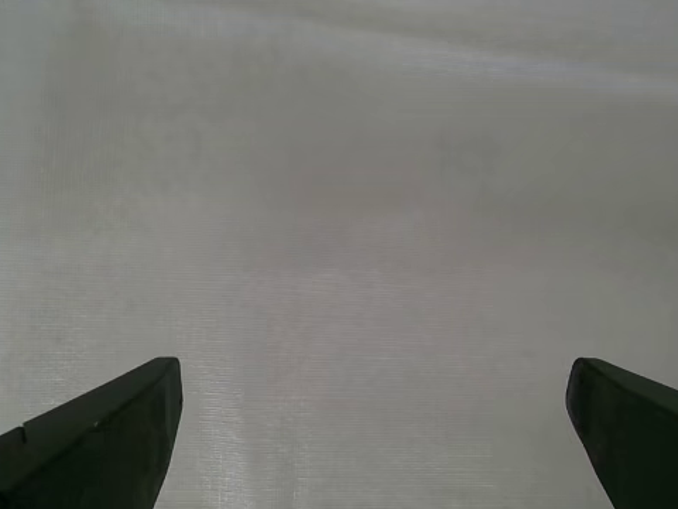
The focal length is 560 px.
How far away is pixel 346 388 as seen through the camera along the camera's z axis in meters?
0.207

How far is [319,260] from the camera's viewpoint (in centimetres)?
21.4

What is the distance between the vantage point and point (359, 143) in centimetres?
22.4

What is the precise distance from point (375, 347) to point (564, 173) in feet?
0.358

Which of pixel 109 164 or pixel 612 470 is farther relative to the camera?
pixel 109 164

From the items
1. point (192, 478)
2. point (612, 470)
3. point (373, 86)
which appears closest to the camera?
point (612, 470)

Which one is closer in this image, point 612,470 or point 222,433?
point 612,470

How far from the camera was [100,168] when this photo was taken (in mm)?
206

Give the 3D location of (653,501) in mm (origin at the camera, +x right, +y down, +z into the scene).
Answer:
(47, 37, 82)

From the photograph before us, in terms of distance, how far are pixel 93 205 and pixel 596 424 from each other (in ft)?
0.590

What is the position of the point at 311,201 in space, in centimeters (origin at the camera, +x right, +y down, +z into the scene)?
(-1.1, -2.0, 21.7)

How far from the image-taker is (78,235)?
0.659 ft

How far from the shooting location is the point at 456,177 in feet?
0.749

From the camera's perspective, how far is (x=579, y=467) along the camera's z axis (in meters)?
0.216

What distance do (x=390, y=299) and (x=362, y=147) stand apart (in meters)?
0.061

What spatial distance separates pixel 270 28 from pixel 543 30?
0.385 feet

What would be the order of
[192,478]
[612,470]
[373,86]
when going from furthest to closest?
[373,86] → [192,478] → [612,470]

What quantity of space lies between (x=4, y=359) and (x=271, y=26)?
0.161m

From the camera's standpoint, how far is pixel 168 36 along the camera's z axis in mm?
218

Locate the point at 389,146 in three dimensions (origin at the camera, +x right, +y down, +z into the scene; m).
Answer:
(0.020, -0.043, 0.226)

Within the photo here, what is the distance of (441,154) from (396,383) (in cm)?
9.4

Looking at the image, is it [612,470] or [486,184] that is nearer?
[612,470]

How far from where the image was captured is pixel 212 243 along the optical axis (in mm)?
208
